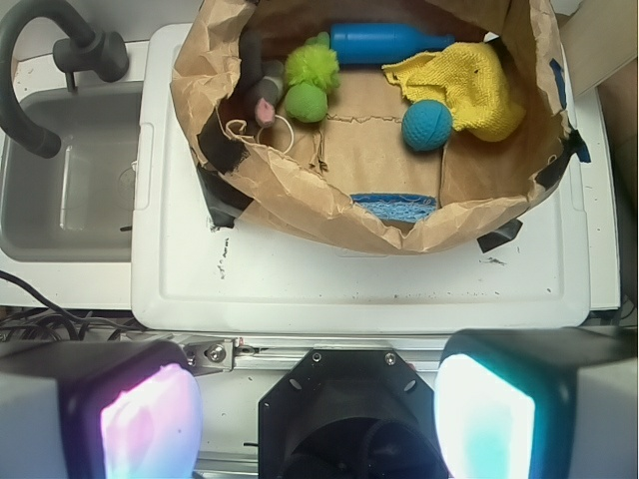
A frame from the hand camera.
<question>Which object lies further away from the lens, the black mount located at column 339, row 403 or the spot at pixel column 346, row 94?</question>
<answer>The spot at pixel column 346, row 94</answer>
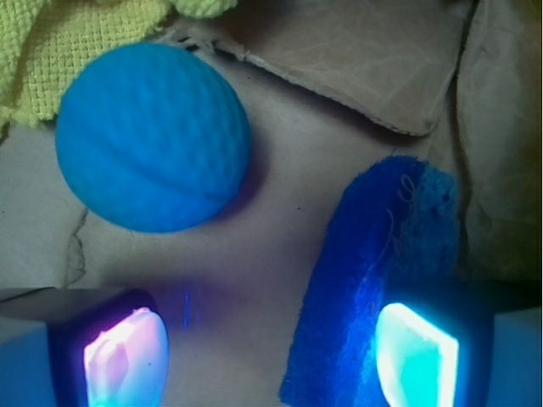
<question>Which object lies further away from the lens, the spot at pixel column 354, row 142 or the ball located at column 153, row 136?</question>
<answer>The spot at pixel column 354, row 142</answer>
